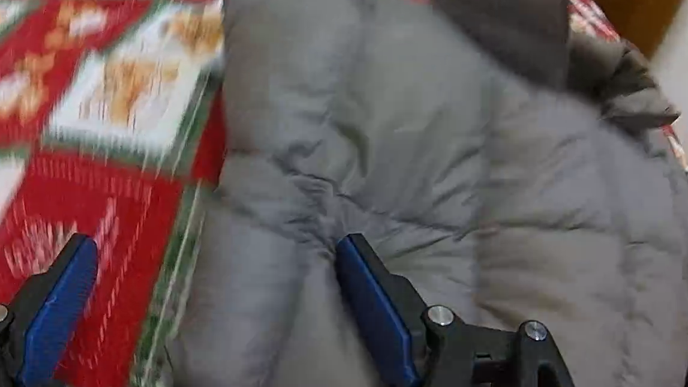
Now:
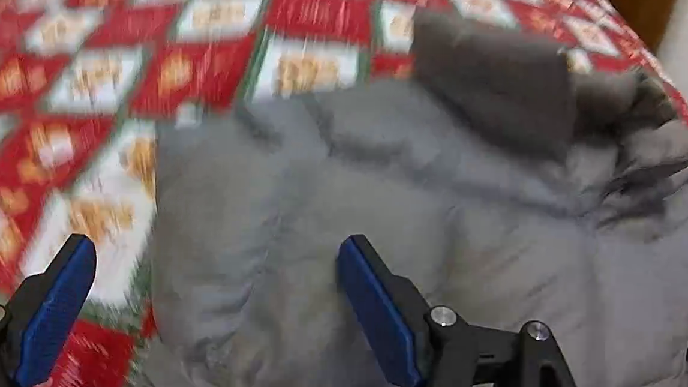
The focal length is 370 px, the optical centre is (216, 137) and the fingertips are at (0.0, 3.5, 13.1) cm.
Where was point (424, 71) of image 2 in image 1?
out of view
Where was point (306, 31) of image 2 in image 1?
out of view
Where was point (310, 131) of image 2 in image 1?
[357, 11]
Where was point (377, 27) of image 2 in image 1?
out of view
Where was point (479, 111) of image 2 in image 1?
[491, 37]
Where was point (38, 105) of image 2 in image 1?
out of view
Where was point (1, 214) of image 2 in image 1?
[24, 76]
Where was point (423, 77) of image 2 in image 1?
[443, 2]
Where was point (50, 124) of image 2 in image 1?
[81, 3]
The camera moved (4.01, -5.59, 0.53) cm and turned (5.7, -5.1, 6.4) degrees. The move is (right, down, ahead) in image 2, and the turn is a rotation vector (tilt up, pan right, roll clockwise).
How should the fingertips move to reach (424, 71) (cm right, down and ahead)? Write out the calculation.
Match in image 1: out of view, so can't triangulate
Depth ≈ 20.5 cm
Right of the camera ≈ 13.2 cm
Down from the camera ≈ -4.2 cm
From the fingertips = (right, down, depth) − fingertips = (13.2, -4.2, 20.5) − (0.0, 3.5, 13.1) = (13.2, -7.7, 7.4) cm
If I closed now, would that point be between the fingertips? no
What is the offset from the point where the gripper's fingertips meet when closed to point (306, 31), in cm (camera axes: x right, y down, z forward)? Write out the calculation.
Match in image 1: out of view, so can't triangulate
Depth ≈ 29.7 cm
Right of the camera ≈ 7.6 cm
Down from the camera ≈ -8.9 cm
From the fingertips = (right, down, depth) − fingertips = (7.6, -8.9, 29.7) − (0.0, 3.5, 13.1) = (7.6, -12.4, 16.6) cm
If I closed now, would that point be between the fingertips? no
